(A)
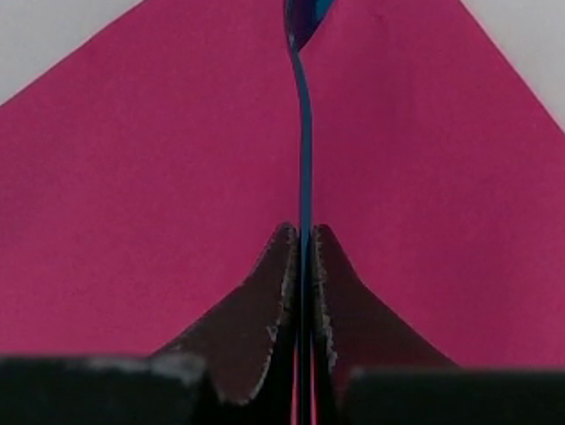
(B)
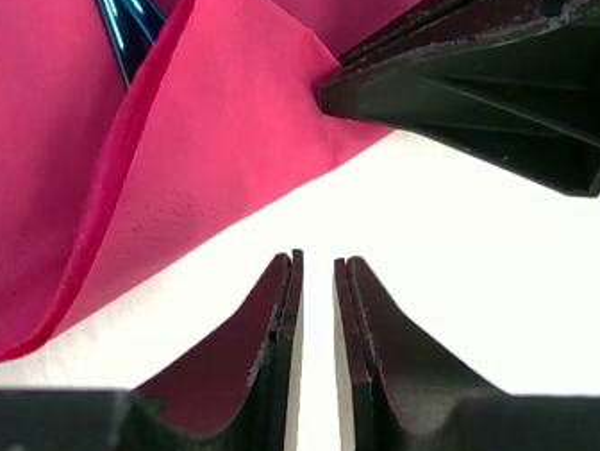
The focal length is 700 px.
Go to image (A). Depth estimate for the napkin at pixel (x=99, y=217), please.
8.5 inches.
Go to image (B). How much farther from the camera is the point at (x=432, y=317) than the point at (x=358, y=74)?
2.3 inches.
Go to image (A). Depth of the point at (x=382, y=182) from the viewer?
7.9 inches.
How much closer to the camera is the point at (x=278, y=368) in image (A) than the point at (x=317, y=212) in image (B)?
5.3 inches.
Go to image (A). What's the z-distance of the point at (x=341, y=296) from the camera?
4.1 inches.
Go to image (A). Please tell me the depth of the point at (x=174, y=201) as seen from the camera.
8.3 inches.
